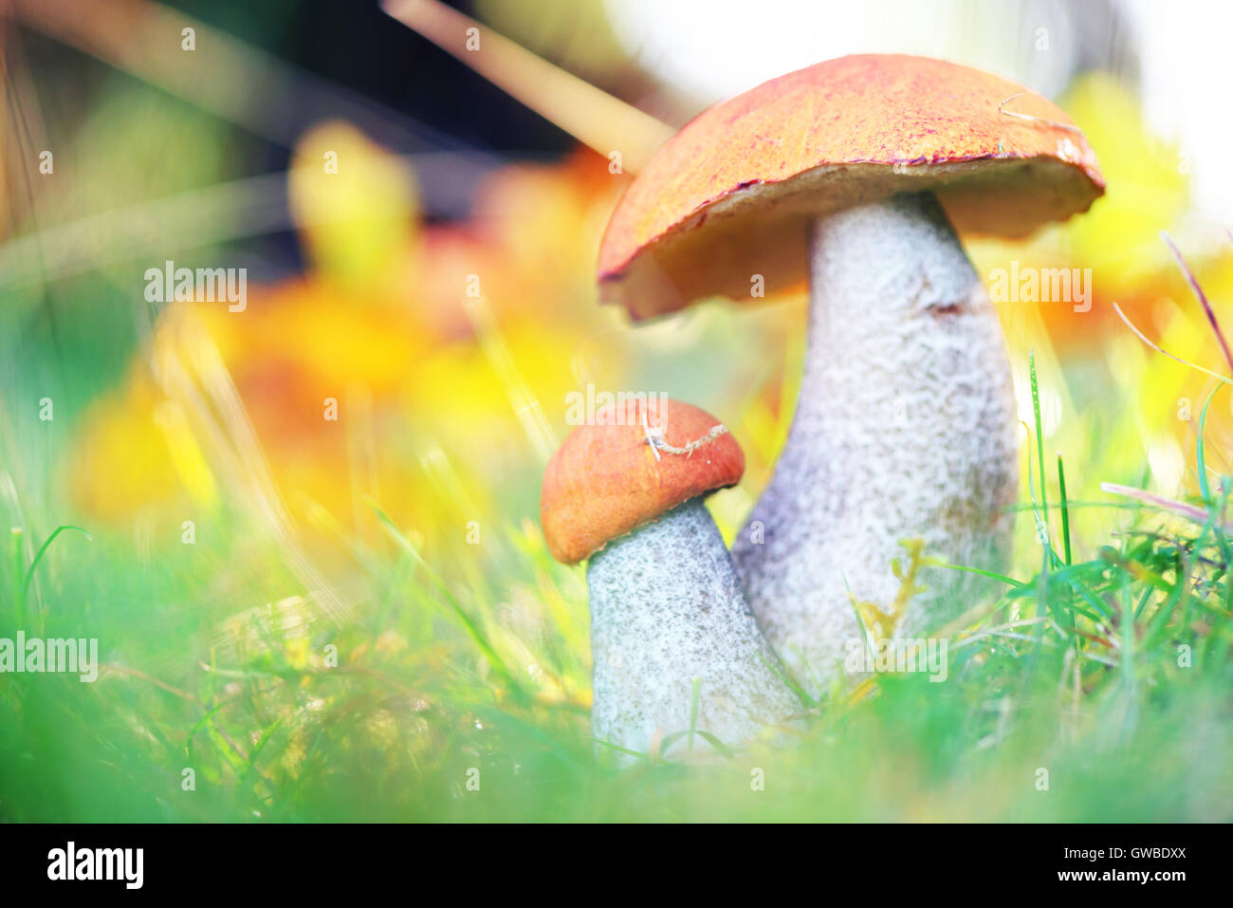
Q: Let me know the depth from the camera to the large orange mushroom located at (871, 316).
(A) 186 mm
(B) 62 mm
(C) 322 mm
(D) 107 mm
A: (A)
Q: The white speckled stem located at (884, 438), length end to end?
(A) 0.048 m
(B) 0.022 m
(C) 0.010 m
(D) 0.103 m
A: (D)
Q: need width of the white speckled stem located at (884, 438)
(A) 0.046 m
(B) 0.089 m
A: (A)
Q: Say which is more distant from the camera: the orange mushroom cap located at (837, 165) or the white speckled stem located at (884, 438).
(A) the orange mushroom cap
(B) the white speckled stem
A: (B)
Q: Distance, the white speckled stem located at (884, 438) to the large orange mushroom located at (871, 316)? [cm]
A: 2.5 cm
